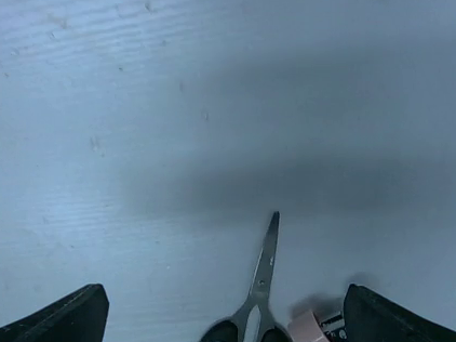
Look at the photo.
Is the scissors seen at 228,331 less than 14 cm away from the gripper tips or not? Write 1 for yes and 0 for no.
1
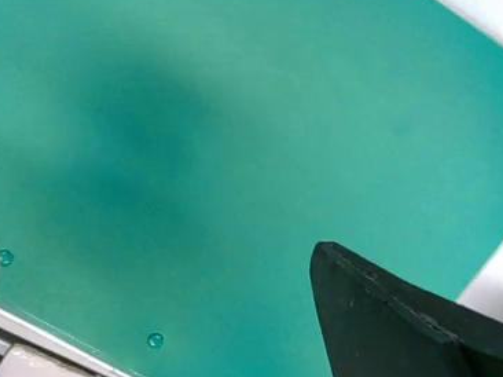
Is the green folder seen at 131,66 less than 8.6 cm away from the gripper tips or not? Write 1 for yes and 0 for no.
0
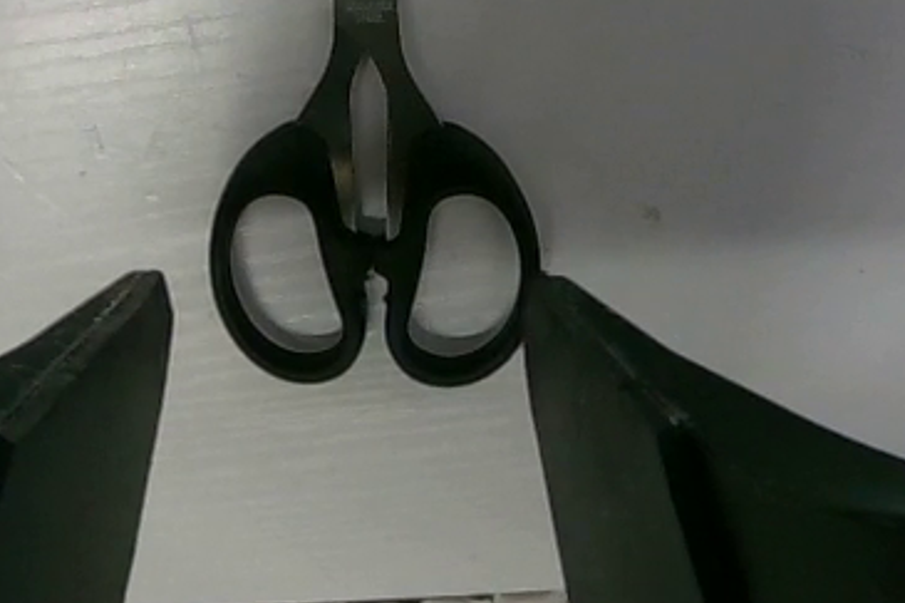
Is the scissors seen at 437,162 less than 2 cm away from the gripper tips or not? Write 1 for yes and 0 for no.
0
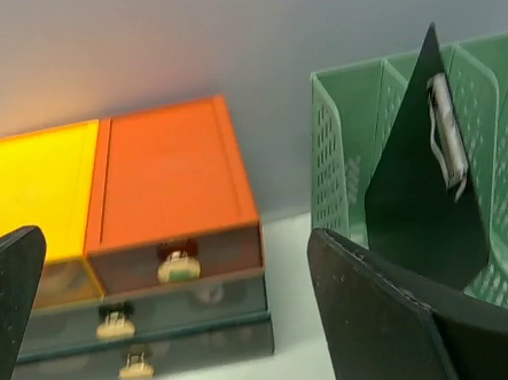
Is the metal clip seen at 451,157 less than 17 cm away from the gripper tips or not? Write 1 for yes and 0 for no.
0
